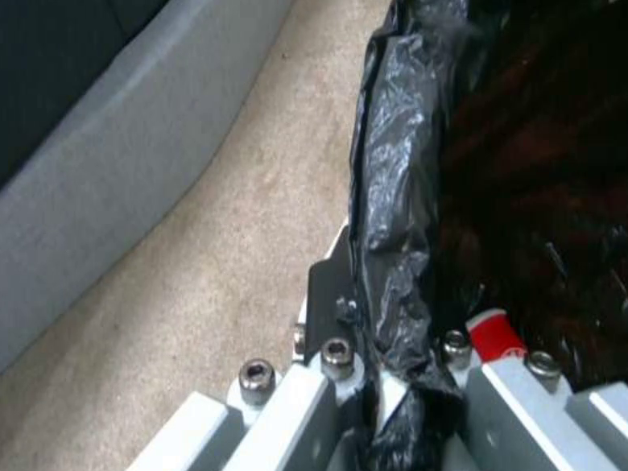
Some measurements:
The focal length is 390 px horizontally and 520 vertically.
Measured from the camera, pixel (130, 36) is 485 millimeters away.
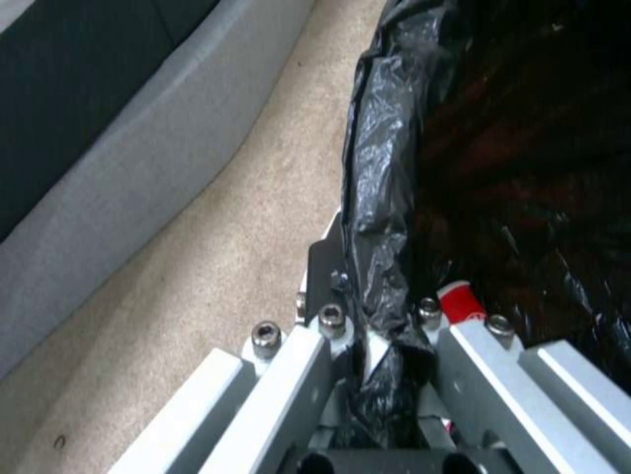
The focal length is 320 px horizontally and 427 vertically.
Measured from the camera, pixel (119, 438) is 433 millimeters away.
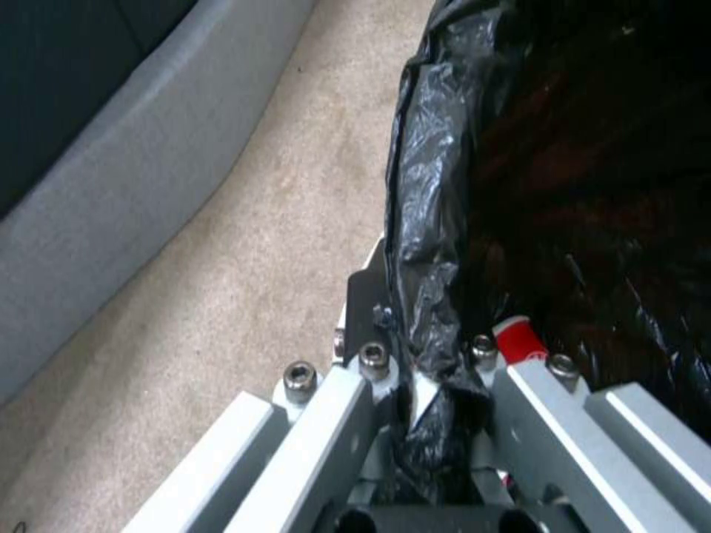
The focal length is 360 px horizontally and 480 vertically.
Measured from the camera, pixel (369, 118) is 646 millimeters away.
